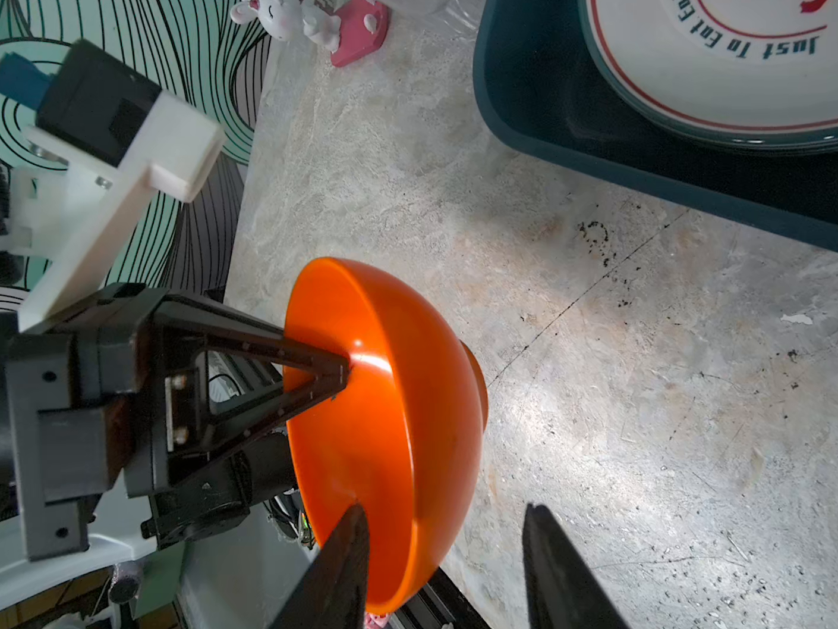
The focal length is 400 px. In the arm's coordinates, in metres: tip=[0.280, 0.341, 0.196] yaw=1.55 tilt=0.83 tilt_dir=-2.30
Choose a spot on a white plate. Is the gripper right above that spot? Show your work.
White plate: pixel (774, 48)
Going straight down, the gripper lands at: (638, 396)
Gap right in the picture ≈ 0.067 m
Gap up in the picture ≈ 0.154 m
Picture right, in the arm's axes = (cos(yaw), sin(yaw)) = (cos(1.55), sin(1.55)) = (0.021, 1.000)
Picture up, in the arm's axes = (-sin(yaw), cos(yaw)) = (-1.000, 0.021)
Move = gap right × picture right + gap up × picture up = 0.067 × (0.021, 1.000) + 0.154 × (-1.000, 0.021) = (-0.153, 0.070) m
Target = tip + move = (0.280, 0.341) + (-0.153, 0.070) = (0.127, 0.411) m
Length of the move = √((-0.153)² + 0.070²) = 0.168 m
Lined up (within 0.02 m)? 0.168 ≥ 0.02, so no
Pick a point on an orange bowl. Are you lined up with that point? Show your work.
Orange bowl: pixel (386, 445)
Going straight down, the gripper lands at: (638, 396)
Gap right in the picture ≈ -0.076 m
Gap up in the picture ≈ -0.010 m
Picture right, in the arm's axes = (cos(yaw), sin(yaw)) = (cos(1.55), sin(1.55)) = (0.021, 1.000)
Picture up, in the arm's axes = (-sin(yaw), cos(yaw)) = (-1.000, 0.021)
Move = gap right × picture right + gap up × picture up = -0.076 × (0.021, 1.000) + (-0.010) × (-1.000, 0.021) = (0.008, -0.076) m
Target = tip + move = (0.280, 0.341) + (0.008, -0.076) = (0.288, 0.265) m
Length of the move = √(0.008² + (-0.076)²) = 0.076 m
Lined up (within 0.02 m)? 0.076 ≥ 0.02, so no
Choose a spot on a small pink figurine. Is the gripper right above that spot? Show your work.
Small pink figurine: pixel (286, 3)
Going straight down, the gripper lands at: (638, 396)
Gap right in the picture ≈ -0.256 m
Gap up in the picture ≈ 0.298 m
Picture right, in the arm's axes = (cos(yaw), sin(yaw)) = (cos(1.55), sin(1.55)) = (0.021, 1.000)
Picture up, in the arm's axes = (-sin(yaw), cos(yaw)) = (-1.000, 0.021)
Move = gap right × picture right + gap up × picture up = -0.256 × (0.021, 1.000) + 0.298 × (-1.000, 0.021) = (-0.303, -0.250) m
Target = tip + move = (0.280, 0.341) + (-0.303, -0.250) = (-0.023, 0.091) m
Length of the move = √((-0.303)² + (-0.250)²) = 0.393 m
Lined up (within 0.02 m)? 0.393 ≥ 0.02, so no
